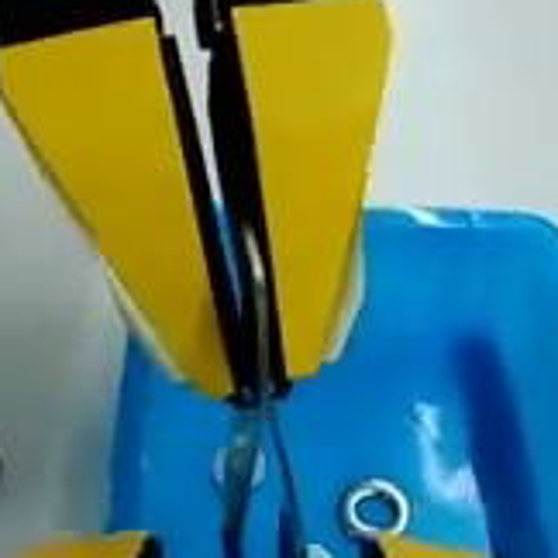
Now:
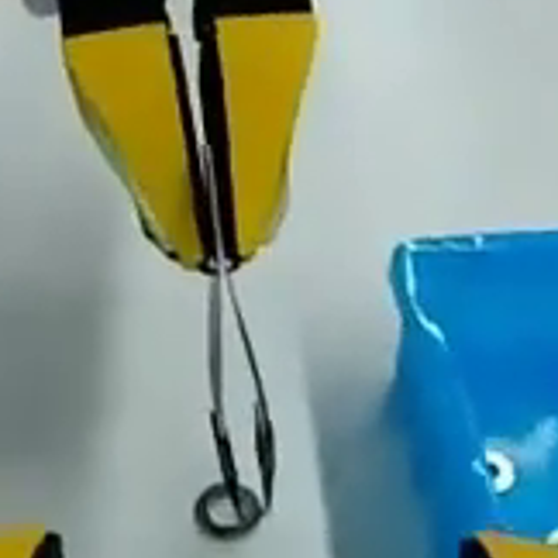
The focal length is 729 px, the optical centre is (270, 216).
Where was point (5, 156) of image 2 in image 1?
out of view
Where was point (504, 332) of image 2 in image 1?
hidden
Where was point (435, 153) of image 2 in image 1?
hidden
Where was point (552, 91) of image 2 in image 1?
[474, 48]
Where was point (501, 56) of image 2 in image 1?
[428, 8]
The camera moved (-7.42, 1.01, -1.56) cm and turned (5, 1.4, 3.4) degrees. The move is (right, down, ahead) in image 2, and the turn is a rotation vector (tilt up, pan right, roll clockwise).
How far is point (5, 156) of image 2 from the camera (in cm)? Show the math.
Same point in image 1: out of view, so can't triangulate
Depth by eye ≈ 35.6 cm
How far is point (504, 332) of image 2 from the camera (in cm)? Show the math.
Same point in image 1: hidden, so can't triangulate
Depth by eye ≈ 23.6 cm
